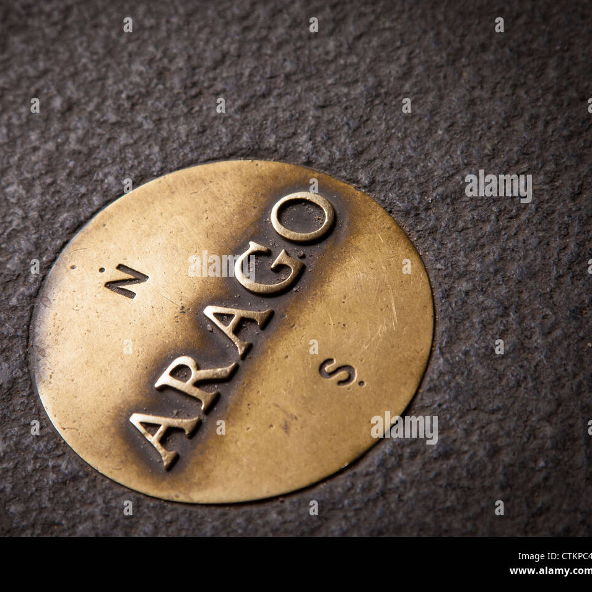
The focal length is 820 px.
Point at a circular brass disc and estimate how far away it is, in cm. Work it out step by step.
Pixel: (285, 363)
Opposite edges: (33, 376), (430, 289)
Size in the image = √((430 − 33)² + (376 − 289)²) = 406 px
True size ≈ 11.8 cm
Distance = focal length × true size ÷ size in the image = 820 × 11.8 ÷ 406 = 23.8 cm
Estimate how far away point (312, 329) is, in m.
0.238
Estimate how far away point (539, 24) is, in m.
0.278
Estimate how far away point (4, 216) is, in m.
0.266
